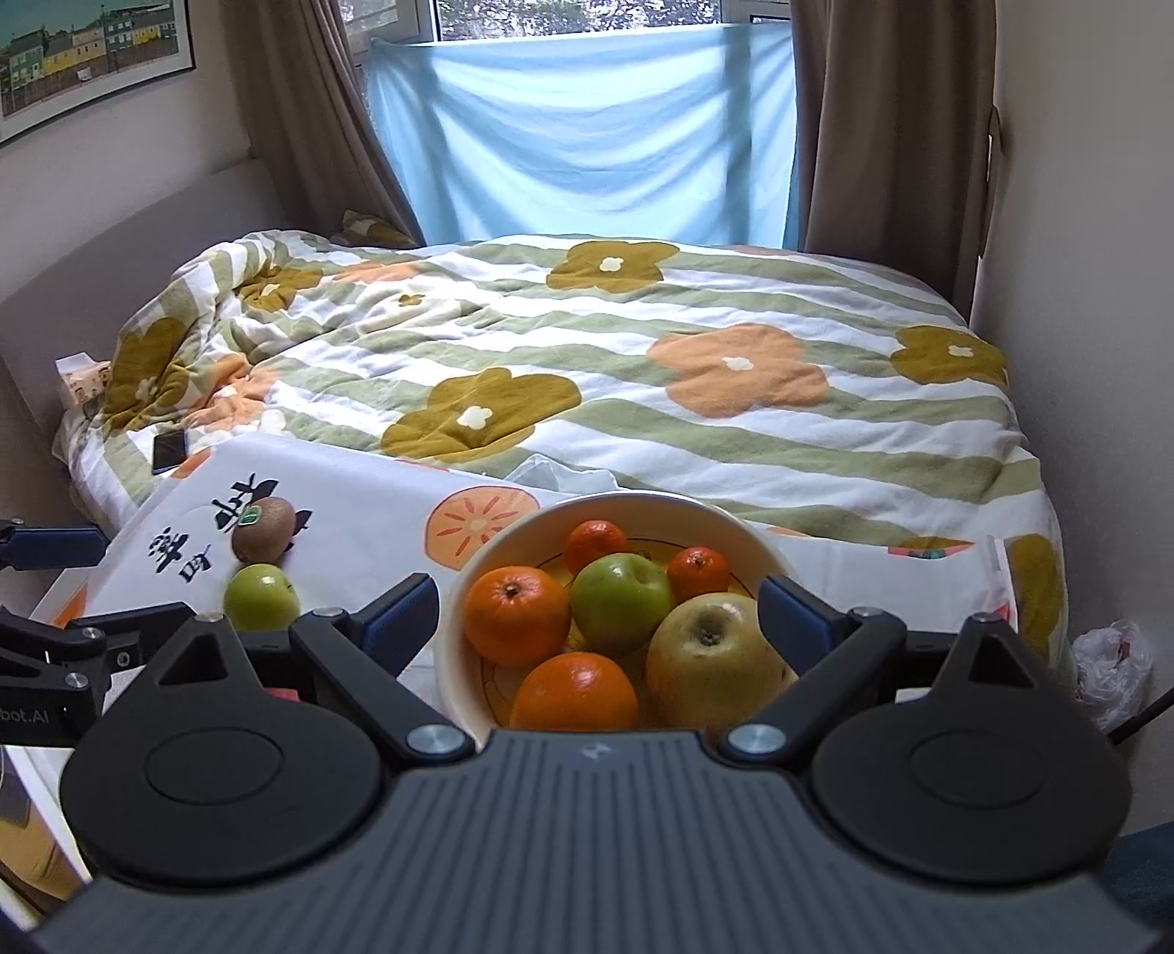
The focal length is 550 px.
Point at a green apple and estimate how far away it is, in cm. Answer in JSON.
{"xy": [621, 594], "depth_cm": 26.6}
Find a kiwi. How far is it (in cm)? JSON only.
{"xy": [263, 531], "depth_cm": 34.4}
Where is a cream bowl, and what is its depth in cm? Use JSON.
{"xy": [674, 521], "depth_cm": 33.5}
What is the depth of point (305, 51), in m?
1.160
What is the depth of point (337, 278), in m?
1.213
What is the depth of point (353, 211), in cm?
163.3
